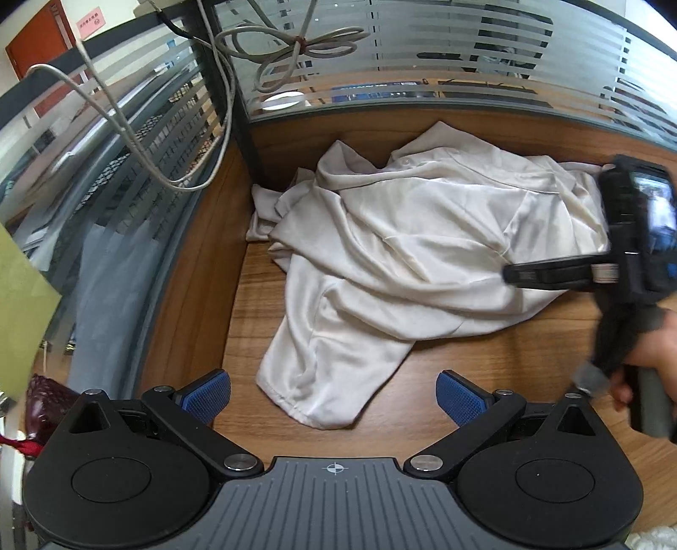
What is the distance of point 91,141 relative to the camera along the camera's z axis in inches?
6.53

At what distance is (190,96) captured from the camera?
293 mm

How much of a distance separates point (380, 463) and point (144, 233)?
0.273m

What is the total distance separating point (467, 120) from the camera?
392mm

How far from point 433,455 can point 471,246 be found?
29.8 cm

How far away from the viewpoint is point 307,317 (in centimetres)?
35.3

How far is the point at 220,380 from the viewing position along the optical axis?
12.5cm

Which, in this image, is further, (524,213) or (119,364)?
(524,213)

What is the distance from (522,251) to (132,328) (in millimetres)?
410

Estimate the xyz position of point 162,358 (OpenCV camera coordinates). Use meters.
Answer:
(-0.157, 0.059, 0.249)

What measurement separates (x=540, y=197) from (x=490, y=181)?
0.073m

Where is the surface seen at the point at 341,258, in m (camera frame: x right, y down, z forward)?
(0.004, -0.038, 0.359)

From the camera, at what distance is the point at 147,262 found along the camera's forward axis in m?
0.248

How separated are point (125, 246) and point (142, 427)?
19.8cm

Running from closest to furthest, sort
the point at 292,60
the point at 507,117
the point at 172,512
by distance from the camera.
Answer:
the point at 172,512, the point at 292,60, the point at 507,117

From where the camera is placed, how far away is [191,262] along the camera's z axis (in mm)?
307

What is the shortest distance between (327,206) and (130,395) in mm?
317

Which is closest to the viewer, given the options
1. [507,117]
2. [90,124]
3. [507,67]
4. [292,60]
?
[90,124]

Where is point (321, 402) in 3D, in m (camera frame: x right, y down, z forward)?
(-0.016, 0.112, 0.311)

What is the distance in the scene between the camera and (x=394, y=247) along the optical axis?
0.335 m

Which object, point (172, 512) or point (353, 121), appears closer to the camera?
point (172, 512)

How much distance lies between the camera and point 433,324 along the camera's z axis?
0.323 metres

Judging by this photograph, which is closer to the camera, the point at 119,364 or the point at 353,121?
the point at 119,364
